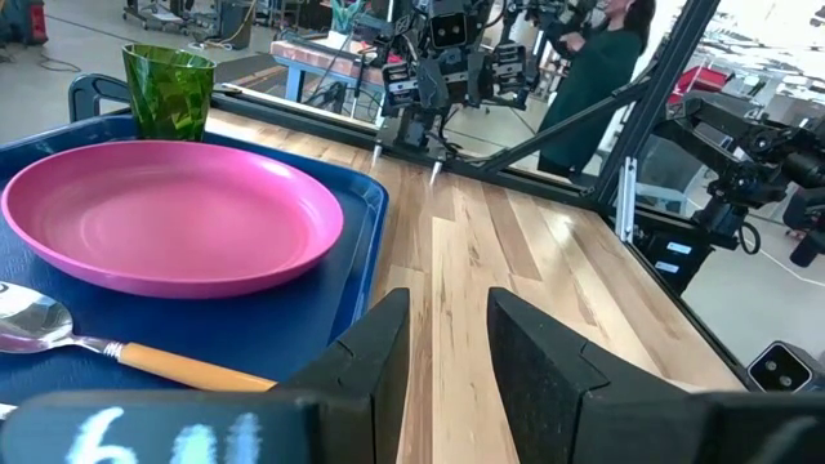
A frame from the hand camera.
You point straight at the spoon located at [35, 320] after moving twenty-two centimetres left and seven centimetres down.
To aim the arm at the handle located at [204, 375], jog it thirteen centimetres left and ten centimetres down.
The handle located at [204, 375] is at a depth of twenty-four centimetres.
